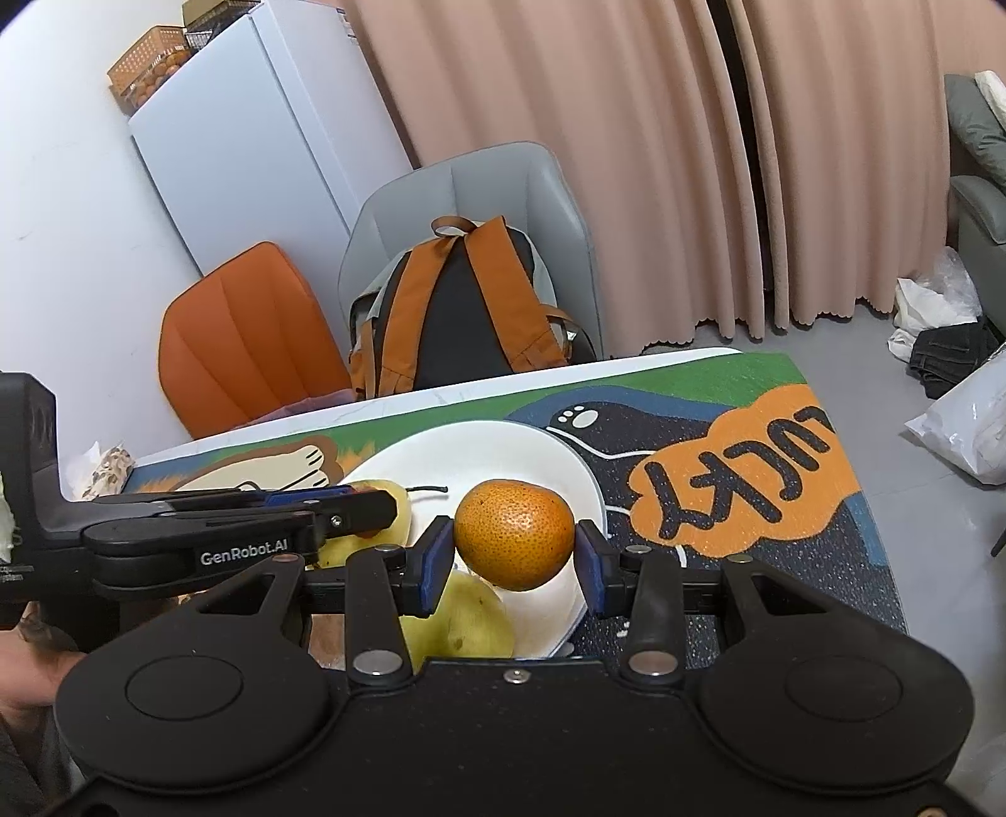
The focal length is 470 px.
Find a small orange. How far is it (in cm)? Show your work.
Position in the image: (511, 526)
Opposite edges: (511, 589), (516, 480)
Apparent span = sqrt((516 - 511)^2 + (589 - 480)^2) = 109 px
Actual span: about 3.3 cm
Distance = focal length * actual span / apparent span = 470 * 3.3 / 109 = 14.2 cm
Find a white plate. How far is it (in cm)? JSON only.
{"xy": [463, 455], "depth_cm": 32.3}
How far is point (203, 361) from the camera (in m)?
0.97
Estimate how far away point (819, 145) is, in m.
1.01
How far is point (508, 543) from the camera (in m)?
0.13
